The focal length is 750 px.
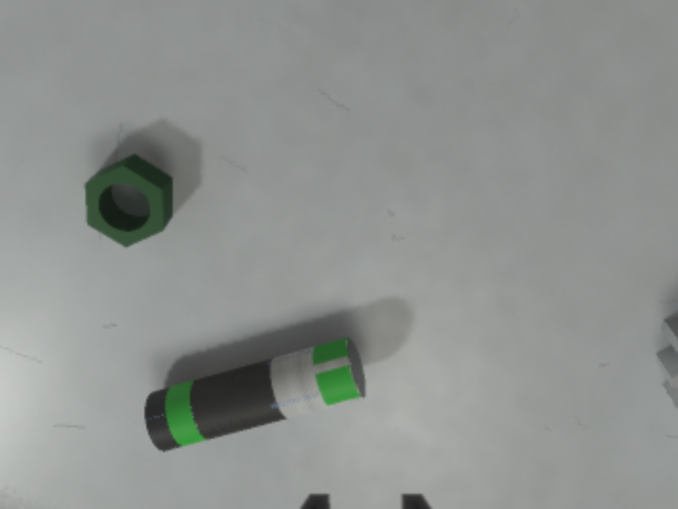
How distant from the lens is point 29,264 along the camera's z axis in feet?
0.57

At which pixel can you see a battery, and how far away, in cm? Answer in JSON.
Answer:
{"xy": [255, 395], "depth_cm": 17.1}

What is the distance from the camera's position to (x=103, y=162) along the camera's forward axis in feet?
0.54

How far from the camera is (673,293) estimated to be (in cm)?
17.1

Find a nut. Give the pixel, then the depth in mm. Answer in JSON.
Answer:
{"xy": [114, 215], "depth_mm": 164}

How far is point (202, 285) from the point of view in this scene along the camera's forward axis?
175 mm

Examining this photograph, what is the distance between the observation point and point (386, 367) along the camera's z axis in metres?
0.18

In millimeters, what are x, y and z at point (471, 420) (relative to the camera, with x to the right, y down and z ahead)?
(33, 41, 188)

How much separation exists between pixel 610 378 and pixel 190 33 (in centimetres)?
12.5

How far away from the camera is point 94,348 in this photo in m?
0.18

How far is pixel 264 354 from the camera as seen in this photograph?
0.598 ft

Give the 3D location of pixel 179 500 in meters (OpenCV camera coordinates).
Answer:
(-0.042, 0.064, 0.202)

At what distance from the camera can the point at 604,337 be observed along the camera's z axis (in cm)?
17.6
